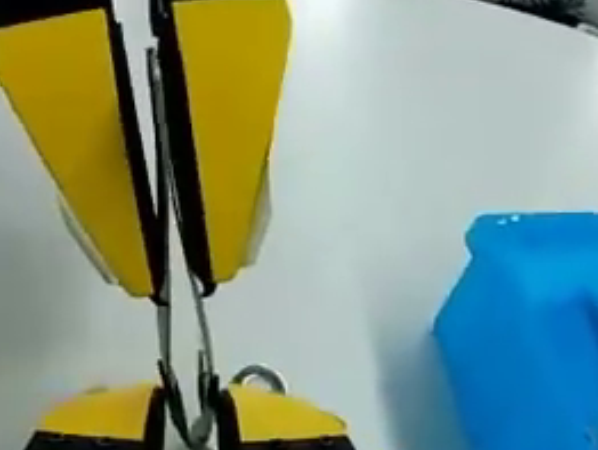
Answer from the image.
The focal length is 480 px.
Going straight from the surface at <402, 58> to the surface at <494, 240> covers 0.283 m.
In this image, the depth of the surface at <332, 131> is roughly 0.284 m.
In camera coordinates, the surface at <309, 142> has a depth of 0.270 m.
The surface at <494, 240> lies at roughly 0.155 m from the camera.
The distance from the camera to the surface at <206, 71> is 0.072 m.
